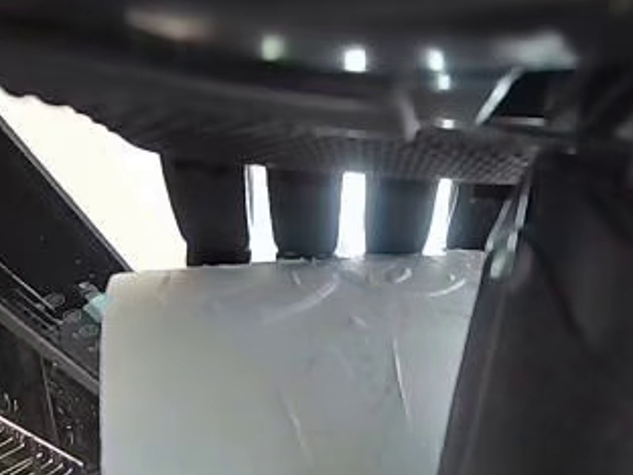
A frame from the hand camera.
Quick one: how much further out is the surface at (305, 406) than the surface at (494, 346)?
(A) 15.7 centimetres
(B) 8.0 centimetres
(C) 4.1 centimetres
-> C
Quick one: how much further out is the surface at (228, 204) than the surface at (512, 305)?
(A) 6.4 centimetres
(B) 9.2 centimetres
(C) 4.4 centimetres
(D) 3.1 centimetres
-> A
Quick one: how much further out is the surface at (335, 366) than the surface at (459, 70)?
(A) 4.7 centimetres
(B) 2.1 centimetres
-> A
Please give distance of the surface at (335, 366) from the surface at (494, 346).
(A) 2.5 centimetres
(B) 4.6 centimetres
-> B
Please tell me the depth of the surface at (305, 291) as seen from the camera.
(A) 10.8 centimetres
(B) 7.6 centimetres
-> A
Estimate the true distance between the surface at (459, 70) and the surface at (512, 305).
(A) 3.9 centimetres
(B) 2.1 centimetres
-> B
